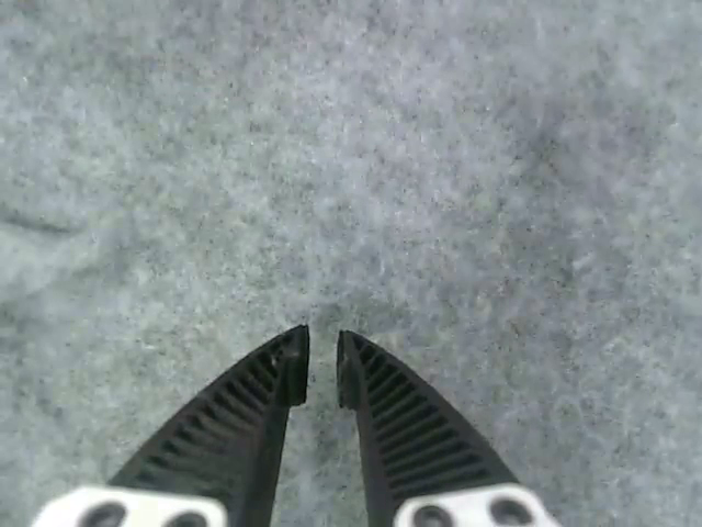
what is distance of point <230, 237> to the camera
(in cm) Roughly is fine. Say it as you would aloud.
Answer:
Fourteen centimetres.
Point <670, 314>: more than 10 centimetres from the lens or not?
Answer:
Yes.
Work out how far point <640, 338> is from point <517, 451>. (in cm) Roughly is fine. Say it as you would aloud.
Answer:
Five centimetres.
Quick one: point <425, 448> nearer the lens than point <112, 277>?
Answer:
Yes.
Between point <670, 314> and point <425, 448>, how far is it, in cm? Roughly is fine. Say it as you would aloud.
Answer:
Ten centimetres.
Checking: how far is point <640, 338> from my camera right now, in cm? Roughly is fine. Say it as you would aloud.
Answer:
Fifteen centimetres.
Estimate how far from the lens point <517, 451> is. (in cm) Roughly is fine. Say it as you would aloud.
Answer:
Fourteen centimetres.
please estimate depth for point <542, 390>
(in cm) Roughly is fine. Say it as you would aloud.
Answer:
Fourteen centimetres.
